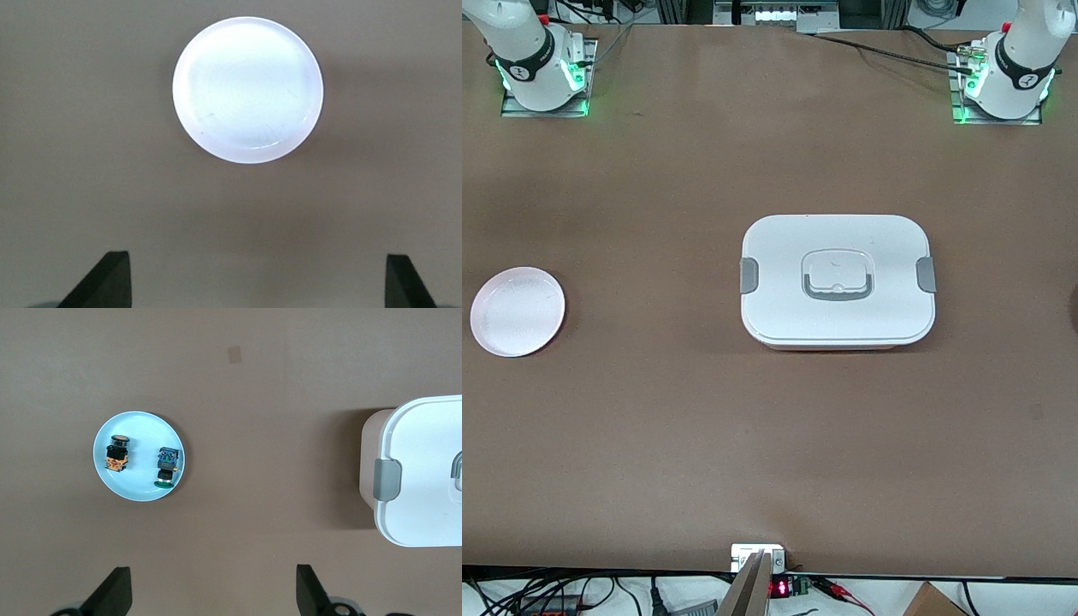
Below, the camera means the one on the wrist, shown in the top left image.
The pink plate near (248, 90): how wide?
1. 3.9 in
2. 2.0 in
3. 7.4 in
3
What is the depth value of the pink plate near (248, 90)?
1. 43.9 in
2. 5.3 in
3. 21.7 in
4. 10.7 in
3
